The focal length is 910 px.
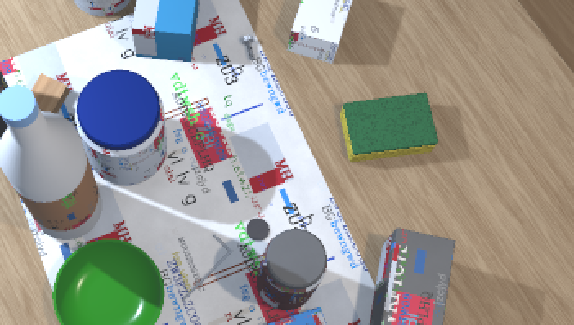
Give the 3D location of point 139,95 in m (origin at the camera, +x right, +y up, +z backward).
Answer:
(-0.144, 0.066, -0.888)

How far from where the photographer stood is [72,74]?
102.2cm

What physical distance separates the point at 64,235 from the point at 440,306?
0.385m

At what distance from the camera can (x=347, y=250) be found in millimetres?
988

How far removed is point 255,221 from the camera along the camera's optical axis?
0.986 m

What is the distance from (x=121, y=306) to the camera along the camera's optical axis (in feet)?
3.088

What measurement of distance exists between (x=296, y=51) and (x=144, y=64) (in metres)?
0.174

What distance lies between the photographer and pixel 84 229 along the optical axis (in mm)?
947

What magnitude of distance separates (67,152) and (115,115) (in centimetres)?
10.9

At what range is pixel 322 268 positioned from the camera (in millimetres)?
852

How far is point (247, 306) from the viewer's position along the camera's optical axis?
95.9 cm

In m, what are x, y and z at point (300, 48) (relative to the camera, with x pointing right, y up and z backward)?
(0.014, 0.129, -1.040)

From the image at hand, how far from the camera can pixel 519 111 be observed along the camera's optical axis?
105.7 cm

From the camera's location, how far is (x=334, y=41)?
3.302 ft

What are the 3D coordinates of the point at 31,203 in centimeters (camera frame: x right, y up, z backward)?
(-23.8, -3.9, -83.1)
